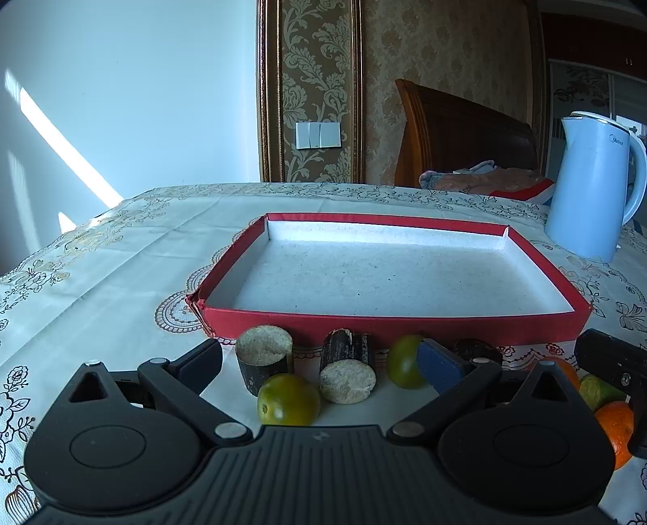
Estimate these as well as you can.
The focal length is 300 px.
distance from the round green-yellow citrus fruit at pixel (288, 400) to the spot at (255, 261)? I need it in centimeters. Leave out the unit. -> 20.4
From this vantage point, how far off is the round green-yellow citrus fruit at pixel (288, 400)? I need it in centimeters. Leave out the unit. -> 14.0
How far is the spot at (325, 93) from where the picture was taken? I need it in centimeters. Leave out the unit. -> 90.7
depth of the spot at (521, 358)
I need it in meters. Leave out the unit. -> 0.187
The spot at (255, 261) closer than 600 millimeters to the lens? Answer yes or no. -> Yes
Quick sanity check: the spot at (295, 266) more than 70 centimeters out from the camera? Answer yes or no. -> No
